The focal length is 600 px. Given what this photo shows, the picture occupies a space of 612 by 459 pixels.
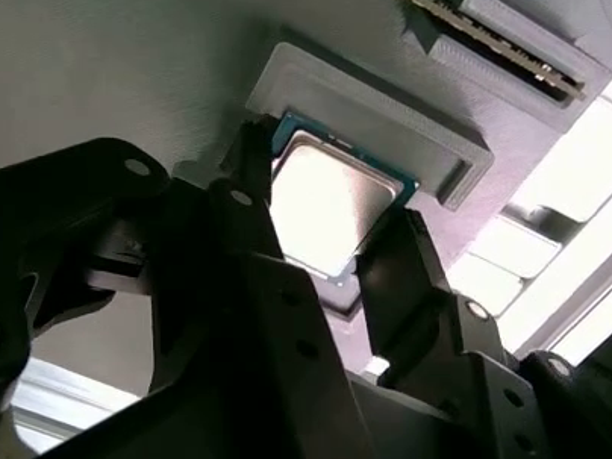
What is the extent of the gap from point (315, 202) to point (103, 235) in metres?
0.06

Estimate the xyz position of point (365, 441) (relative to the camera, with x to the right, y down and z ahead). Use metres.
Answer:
(0.007, 0.025, 0.071)

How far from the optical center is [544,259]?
0.18 meters

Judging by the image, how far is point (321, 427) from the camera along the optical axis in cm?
6.9

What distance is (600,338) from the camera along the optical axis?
198mm

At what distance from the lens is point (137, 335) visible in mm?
190

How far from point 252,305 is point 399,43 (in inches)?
3.26

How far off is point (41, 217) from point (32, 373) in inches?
5.82

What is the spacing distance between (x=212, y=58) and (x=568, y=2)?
0.08 m

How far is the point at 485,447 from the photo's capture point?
8.3cm

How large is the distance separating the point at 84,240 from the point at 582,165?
0.13 metres

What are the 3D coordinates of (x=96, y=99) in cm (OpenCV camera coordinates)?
(-5.2, -3.2, 14.7)

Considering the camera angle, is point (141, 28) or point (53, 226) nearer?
point (53, 226)

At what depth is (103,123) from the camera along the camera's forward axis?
151 mm

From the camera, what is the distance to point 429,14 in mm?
128

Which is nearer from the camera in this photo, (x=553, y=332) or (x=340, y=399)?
(x=340, y=399)

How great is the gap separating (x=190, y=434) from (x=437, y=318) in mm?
72

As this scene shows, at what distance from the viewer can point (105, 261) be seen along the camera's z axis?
0.350 ft

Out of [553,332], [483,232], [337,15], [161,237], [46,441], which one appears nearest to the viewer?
[161,237]

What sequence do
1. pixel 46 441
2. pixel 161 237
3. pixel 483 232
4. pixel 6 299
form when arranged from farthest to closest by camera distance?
1. pixel 46 441
2. pixel 483 232
3. pixel 161 237
4. pixel 6 299

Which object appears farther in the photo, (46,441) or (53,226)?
(46,441)

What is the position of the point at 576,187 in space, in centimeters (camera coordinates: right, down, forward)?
(7.5, -1.2, 16.9)

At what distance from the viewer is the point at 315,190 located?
0.481 feet
